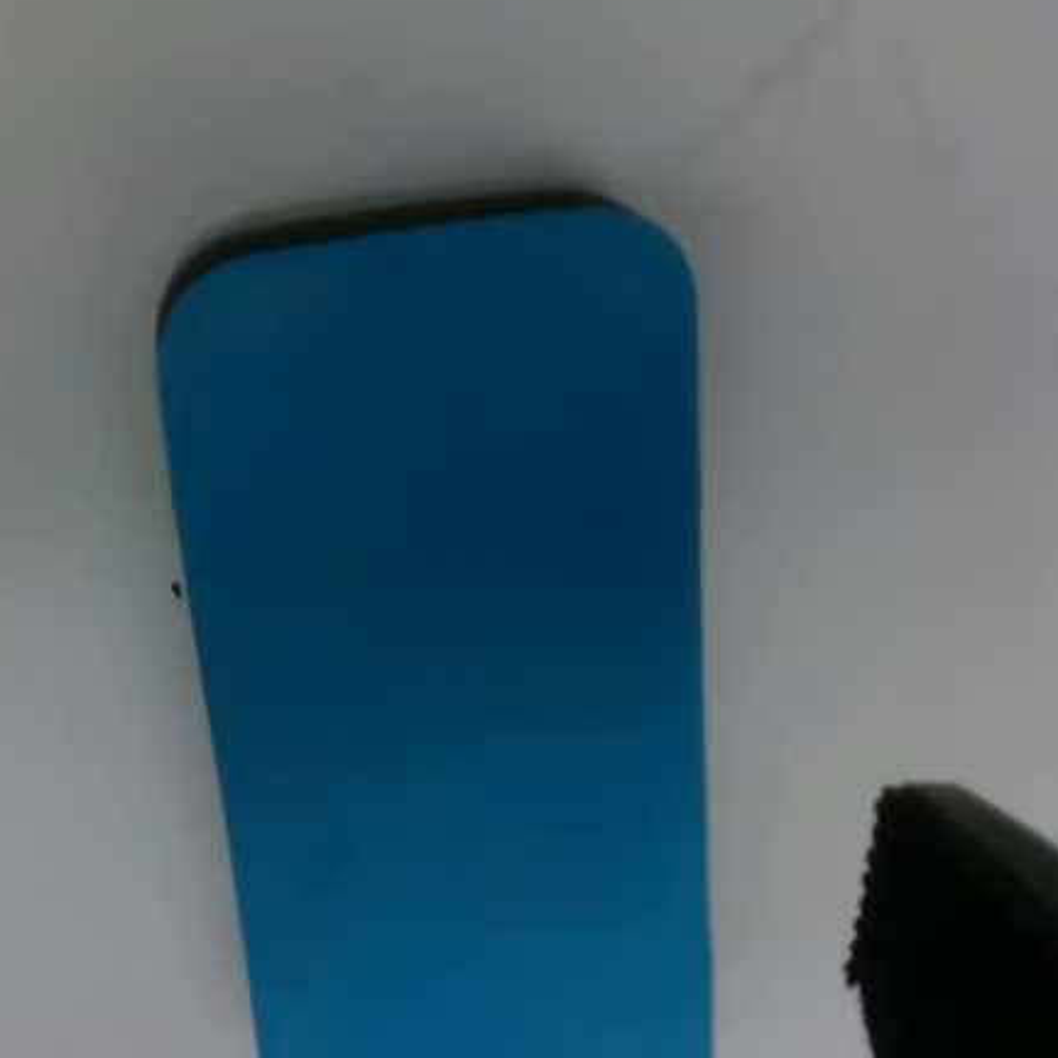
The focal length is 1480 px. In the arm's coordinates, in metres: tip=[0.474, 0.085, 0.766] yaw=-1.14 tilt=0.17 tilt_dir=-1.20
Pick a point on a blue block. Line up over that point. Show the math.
Blue block: pixel (434, 410)
Where the gripper would land: (323, 661)
Offset right in the image ≈ 0.012 m
Offset up in the image ≈ 0.026 m
Image right, in the arm's axes = (cos(yaw), sin(yaw)) = (cos(-1.14), sin(-1.14)) = (0.418, -0.909)
Image up, in the arm's axes = (-sin(yaw), cos(yaw)) = (0.909, 0.418)
Move = offset right × image right + offset up × image up = 0.012 × (0.418, -0.909) + 0.026 × (0.909, 0.418) = (0.029, 0.000) m
New position = tip + move = (0.474, 0.085) + (0.029, 0.000) = (0.503, 0.085) m
Distance to move = √(0.029² + 0.000²) = 0.029 m
Already lined up (within 0.02 m)? 0.029 ≥ 0.02, so no
